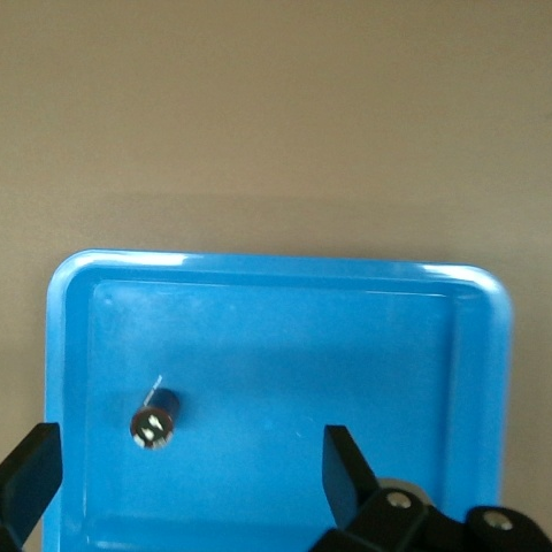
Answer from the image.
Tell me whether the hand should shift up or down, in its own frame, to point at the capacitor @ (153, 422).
Down
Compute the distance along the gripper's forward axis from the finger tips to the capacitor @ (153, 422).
0.137 m
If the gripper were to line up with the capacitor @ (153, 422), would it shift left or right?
Left
